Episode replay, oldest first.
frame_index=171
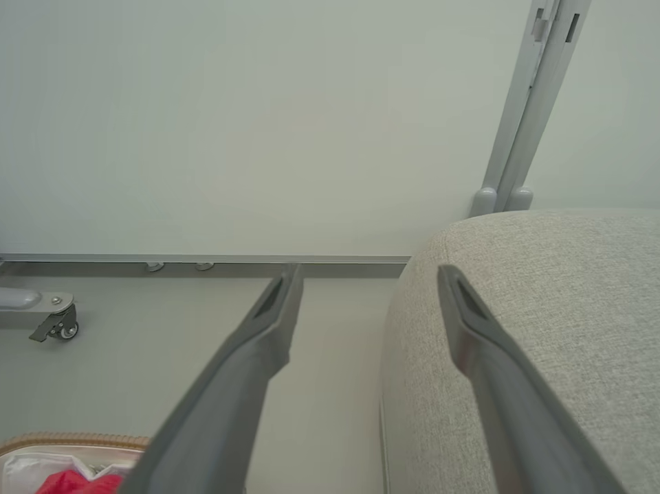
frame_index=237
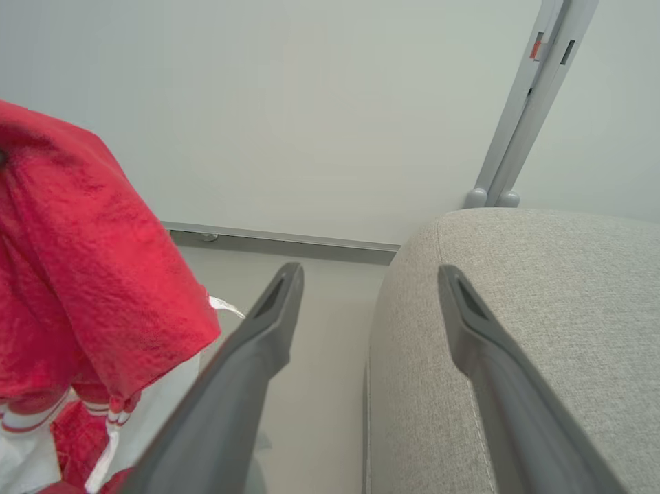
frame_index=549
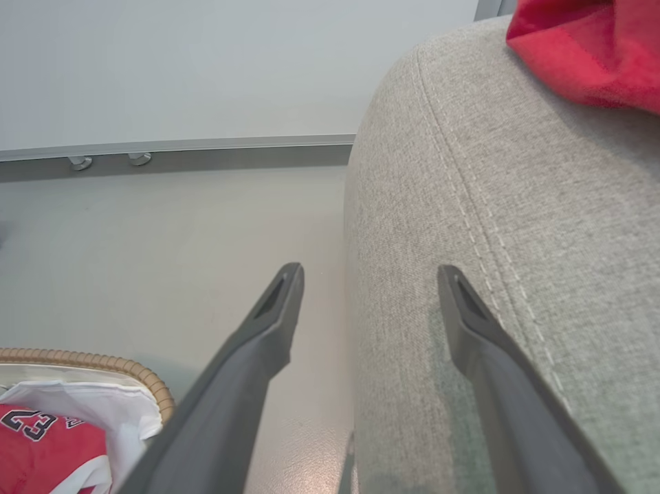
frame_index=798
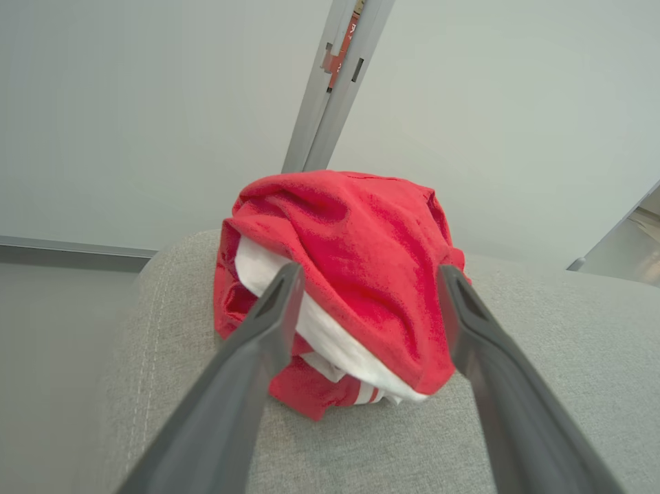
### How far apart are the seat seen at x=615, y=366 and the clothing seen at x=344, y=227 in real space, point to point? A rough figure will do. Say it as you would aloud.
Three hundred ninety-six millimetres.

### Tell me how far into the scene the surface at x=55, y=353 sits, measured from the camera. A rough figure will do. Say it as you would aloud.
Five hundred twenty-one millimetres.

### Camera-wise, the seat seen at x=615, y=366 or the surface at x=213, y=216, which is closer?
The seat seen at x=615, y=366.

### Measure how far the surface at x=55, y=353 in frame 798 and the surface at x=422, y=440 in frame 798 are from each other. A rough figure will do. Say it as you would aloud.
Five hundred sixty-two millimetres.

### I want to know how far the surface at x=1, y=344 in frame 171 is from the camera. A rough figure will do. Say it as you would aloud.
Six hundred thirty millimetres.

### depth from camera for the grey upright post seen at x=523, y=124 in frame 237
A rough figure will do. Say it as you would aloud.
Five hundred sixty-one millimetres.

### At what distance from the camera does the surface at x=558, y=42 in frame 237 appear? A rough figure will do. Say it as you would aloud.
Four hundred eighty-two millimetres.

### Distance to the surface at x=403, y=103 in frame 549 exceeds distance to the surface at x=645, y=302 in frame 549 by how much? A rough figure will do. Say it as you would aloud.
One hundred nine millimetres.

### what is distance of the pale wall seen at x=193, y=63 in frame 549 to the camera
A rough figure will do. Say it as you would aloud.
Four hundred seventy-three millimetres.

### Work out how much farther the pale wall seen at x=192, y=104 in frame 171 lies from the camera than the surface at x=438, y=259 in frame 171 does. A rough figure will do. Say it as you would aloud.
Two hundred eleven millimetres.

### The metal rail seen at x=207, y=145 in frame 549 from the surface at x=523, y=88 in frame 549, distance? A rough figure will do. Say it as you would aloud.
Five hundred thirty-eight millimetres.

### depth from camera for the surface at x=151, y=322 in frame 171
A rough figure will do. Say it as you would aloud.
Six hundred sixty-one millimetres.

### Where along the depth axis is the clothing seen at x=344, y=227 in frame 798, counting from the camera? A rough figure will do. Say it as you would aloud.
One hundred fifty-seven millimetres.

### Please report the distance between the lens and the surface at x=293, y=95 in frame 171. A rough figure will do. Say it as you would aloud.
Five hundred four millimetres.

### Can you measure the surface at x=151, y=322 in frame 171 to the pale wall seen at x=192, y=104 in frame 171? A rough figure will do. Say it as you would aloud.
Four hundred eight millimetres.

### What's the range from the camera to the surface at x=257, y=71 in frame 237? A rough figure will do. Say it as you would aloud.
Five hundred forty millimetres.

